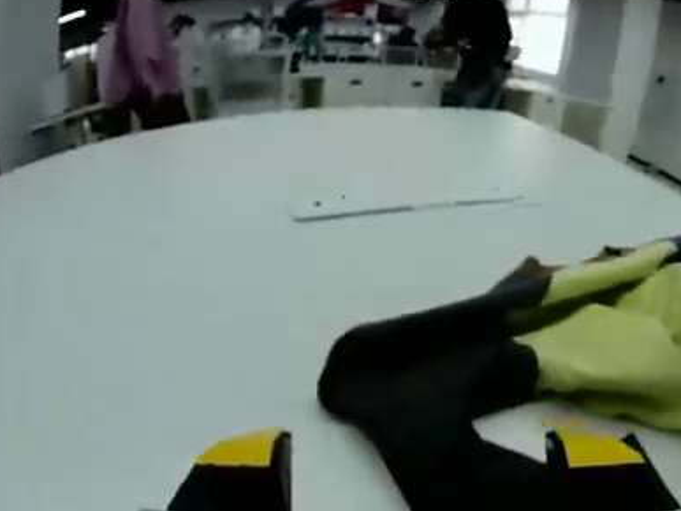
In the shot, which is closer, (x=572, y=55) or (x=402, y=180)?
(x=402, y=180)

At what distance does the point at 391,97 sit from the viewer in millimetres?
2245

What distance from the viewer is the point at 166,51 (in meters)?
1.35

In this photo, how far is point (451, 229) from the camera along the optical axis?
363 mm

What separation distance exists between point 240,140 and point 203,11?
5.24 meters

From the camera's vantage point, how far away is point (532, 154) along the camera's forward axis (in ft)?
2.04

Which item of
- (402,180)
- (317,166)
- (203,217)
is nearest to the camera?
(203,217)

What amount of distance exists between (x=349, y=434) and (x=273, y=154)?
500 millimetres

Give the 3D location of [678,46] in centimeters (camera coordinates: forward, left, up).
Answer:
(255.1, -382.1, 269.6)

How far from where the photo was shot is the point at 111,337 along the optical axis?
0.24 meters

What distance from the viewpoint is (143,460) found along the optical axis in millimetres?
157

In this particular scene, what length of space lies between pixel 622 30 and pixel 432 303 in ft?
14.45

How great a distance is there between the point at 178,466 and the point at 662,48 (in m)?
5.44

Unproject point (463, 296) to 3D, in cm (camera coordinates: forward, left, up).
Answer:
(27.0, -9.2, -3.1)

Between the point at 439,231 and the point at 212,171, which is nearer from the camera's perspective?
the point at 439,231

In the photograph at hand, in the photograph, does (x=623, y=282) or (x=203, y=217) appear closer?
(x=623, y=282)

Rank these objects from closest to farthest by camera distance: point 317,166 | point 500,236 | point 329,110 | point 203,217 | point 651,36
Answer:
1. point 500,236
2. point 203,217
3. point 317,166
4. point 329,110
5. point 651,36

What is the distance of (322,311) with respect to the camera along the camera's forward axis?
0.856ft

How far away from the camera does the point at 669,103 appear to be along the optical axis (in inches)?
114.79

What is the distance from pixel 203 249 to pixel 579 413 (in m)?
0.33

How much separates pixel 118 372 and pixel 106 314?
7.1 centimetres

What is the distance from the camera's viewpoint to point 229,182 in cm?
48.7

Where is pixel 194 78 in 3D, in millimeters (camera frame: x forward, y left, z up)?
(1911, 901, 1026)
